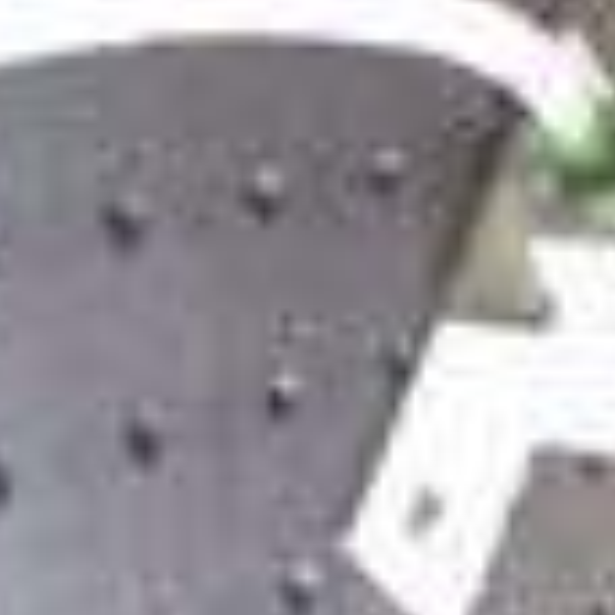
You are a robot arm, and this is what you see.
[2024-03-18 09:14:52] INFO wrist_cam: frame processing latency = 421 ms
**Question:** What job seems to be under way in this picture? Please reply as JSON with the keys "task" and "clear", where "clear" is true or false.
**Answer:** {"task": "can't be told from this view", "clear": false}

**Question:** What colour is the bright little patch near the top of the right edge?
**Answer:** The little patch is bright green.

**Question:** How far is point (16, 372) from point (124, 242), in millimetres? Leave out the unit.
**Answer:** 22

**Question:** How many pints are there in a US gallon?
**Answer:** There are 8 US pints in a US gallon.

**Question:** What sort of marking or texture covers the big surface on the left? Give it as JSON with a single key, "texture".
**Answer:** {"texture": "small, dark, spaced-out bumps or spots in rows"}

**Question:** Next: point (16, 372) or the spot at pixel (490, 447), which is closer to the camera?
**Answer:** point (16, 372)

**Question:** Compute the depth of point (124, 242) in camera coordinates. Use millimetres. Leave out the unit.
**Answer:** 166

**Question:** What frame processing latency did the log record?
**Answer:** The log recorded a frame processing latency of 421 ms.

